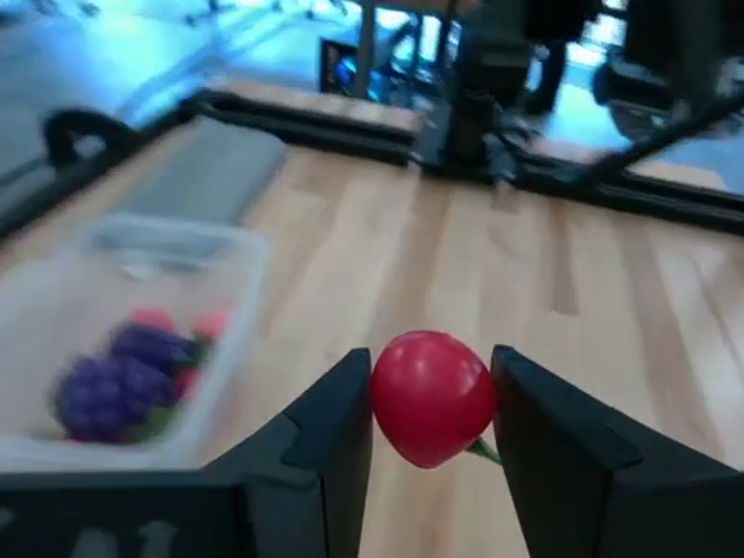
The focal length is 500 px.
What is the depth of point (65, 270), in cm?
33.1
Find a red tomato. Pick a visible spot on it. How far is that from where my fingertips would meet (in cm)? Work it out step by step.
Where the fingertips would meet: at (429, 372), depth ≈ 11.0 cm
Red tomato: at (434, 400), depth ≈ 8.9 cm
Forward = object depth - fingertip depth = 8.9 - 11.0 = -2.1 cm
Right of the fingertips ≈ -0.1 cm
Down from the fingertips ≈ 0.2 cm
Total distance = sqrt(forward^2 + right^2 + down^2) = sqrt((-2.1)^2 + (-0.1)^2 + 0.2^2) = 2.1 cm
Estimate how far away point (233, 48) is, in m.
3.69
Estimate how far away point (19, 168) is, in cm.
220.9
